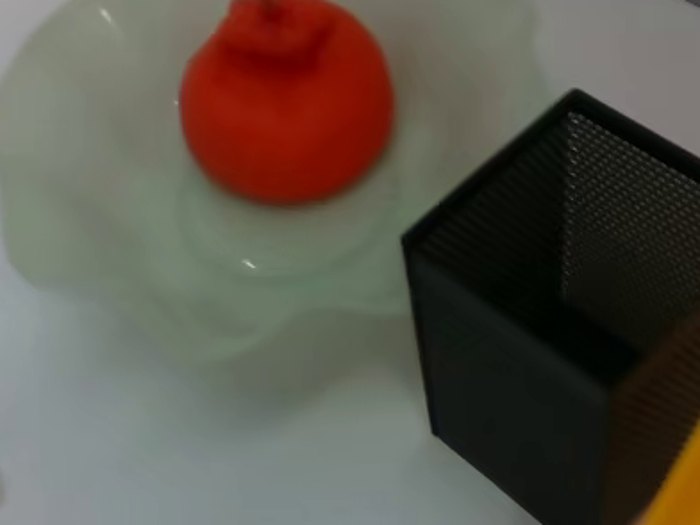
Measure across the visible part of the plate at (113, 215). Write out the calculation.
True size ≈ 20.3 cm
Edge pixels: (0, 194), (537, 66)
Size in pixels = √((537 - 0)² + (194 - 66)²) = 552 px
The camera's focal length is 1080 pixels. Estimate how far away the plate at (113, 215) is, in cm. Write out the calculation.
Distance from the camera = focal length · true size / size in pixels = 1080 · 20.3 / 552 = 39.7 cm
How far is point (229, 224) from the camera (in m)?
0.442
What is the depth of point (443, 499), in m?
0.363
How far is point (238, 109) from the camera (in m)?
0.415
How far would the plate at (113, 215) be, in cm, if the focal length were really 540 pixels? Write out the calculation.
Distance from the camera = focal length · true size / size in pixels = 540 · 20.3 / 552 = 19.9 cm
